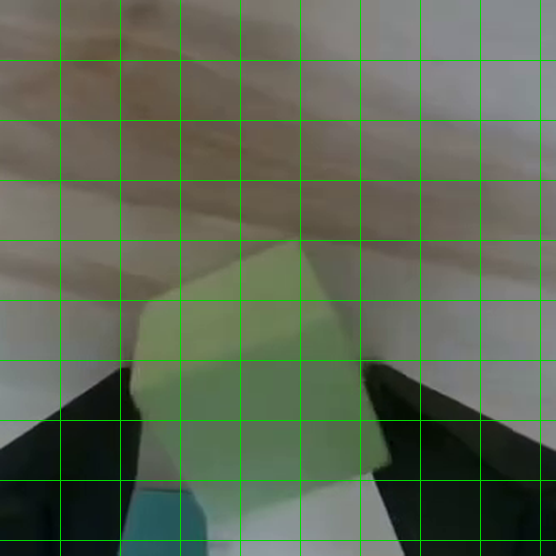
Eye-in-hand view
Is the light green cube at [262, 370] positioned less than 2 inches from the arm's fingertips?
yes
